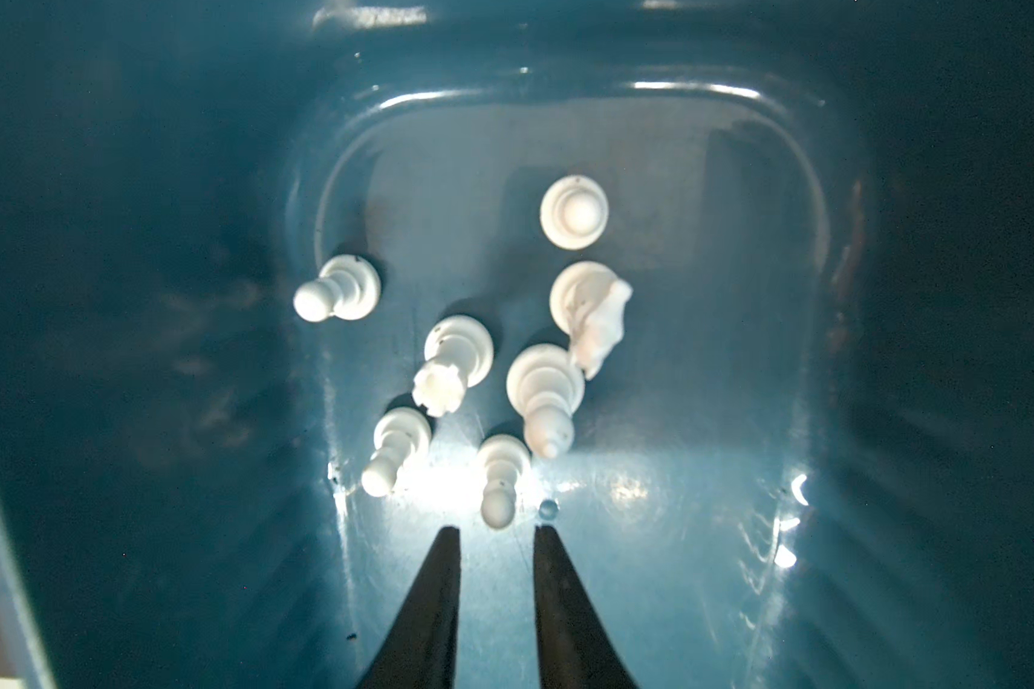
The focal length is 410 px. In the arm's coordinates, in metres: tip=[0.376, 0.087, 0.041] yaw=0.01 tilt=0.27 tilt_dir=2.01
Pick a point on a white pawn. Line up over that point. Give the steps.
White pawn: at (341, 294)
Where the gripper would land: (493, 537)
Gap right in the picture ~ -0.038 m
Gap up in the picture ~ 0.052 m
Picture right, in the arm's axes = (cos(yaw), sin(yaw)) = (cos(0.01), sin(0.01)) = (1.000, 0.010)
Picture up, in the arm's axes = (-sin(yaw), cos(yaw)) = (-0.010, 1.000)
Move = gap right * picture right + gap up * picture up = -0.038 * (1.000, 0.010) + 0.052 * (-0.010, 1.000) = (-0.039, 0.052) m
Goal = tip + move = (0.376, 0.087) + (-0.039, 0.052) = (0.337, 0.139) m
Distance to move = sqrt((-0.039)**2 + 0.052**2) = 0.065 m
Lined up already (within 0.02 m)? 0.065 >= 0.02, so no
